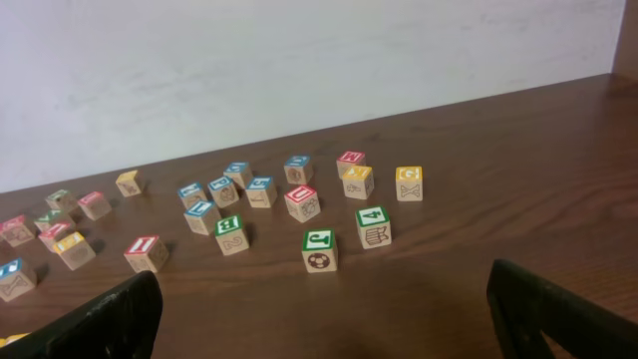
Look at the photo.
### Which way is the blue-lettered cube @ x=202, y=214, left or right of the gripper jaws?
Left.

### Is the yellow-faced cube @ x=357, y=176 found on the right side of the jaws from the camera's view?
Yes.

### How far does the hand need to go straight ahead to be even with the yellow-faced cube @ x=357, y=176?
29.4 centimetres.

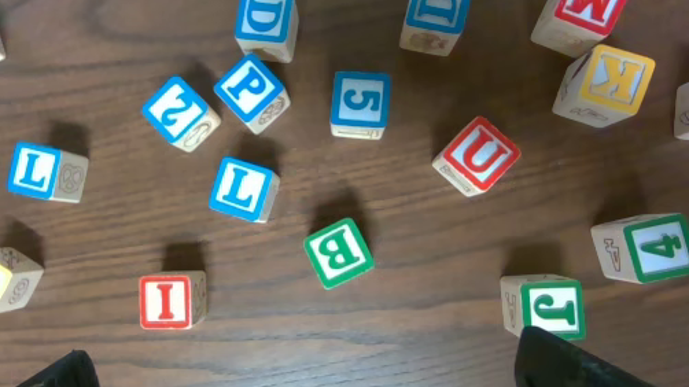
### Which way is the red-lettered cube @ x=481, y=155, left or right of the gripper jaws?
Right.

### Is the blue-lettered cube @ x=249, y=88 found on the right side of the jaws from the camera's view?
No.

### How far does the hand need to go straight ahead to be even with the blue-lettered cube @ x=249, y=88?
18.4 centimetres.

